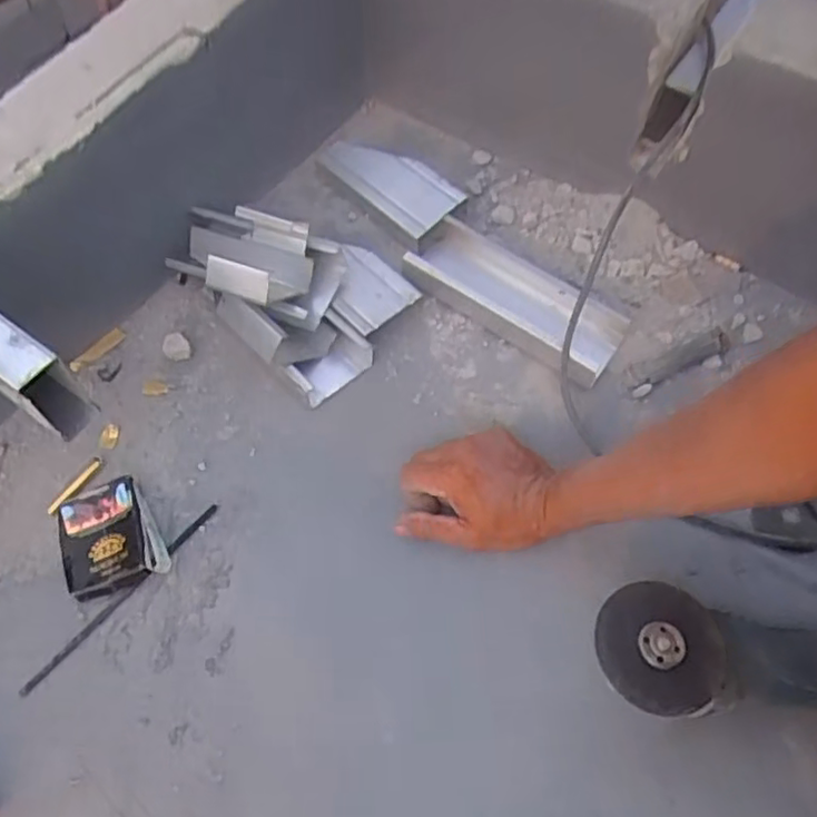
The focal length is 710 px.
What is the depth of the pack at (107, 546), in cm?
57.5
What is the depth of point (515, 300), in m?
0.68
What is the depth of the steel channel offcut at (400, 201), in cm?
75.9
